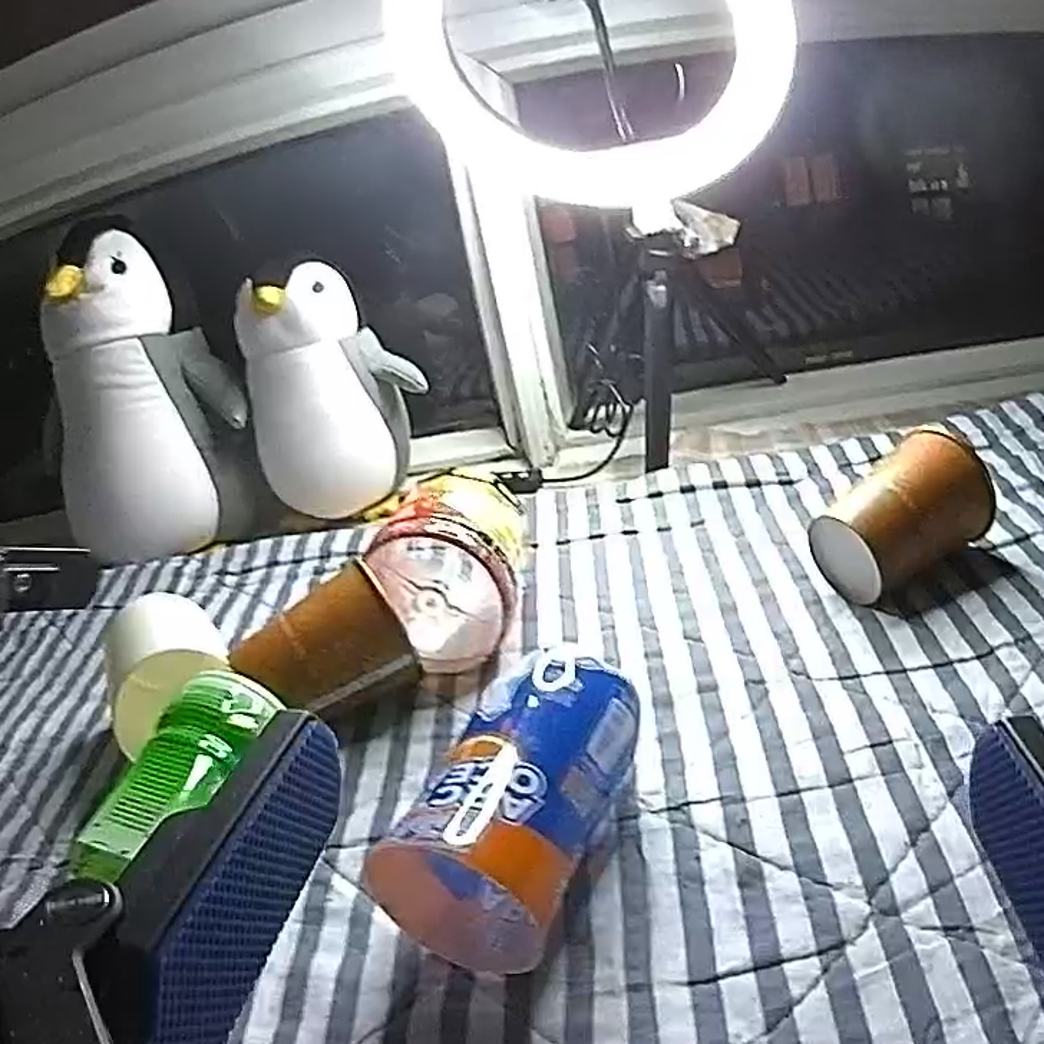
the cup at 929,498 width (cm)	5.8
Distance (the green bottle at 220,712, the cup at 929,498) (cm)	36.0
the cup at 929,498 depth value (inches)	17.5
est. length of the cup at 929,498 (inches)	4.2
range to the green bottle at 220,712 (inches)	13.7
